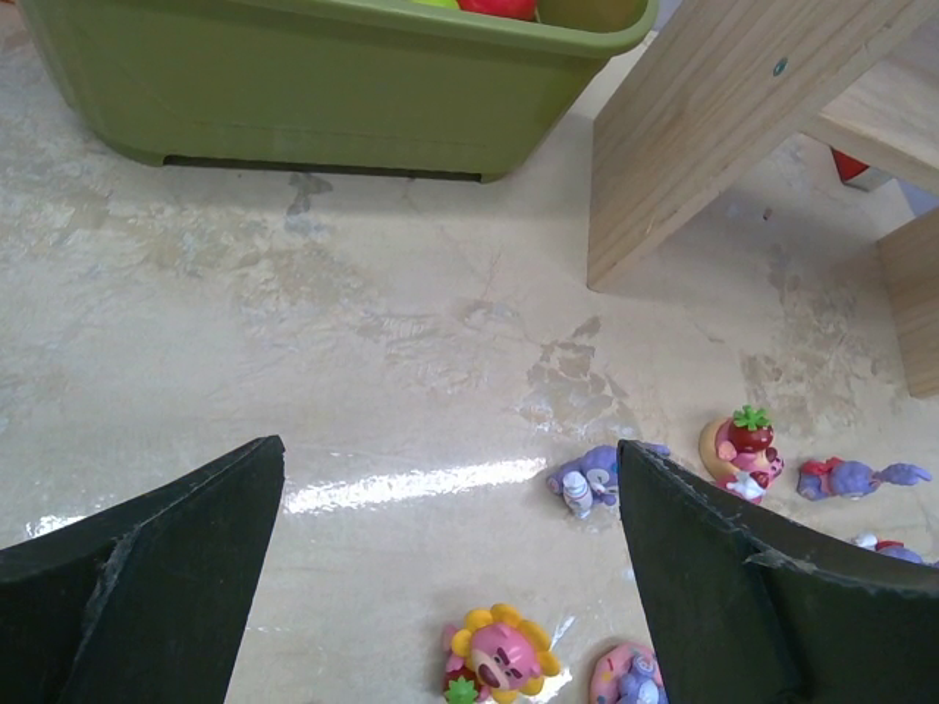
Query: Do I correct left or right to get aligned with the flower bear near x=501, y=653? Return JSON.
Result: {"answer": "right"}
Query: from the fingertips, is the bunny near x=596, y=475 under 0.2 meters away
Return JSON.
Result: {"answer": false}
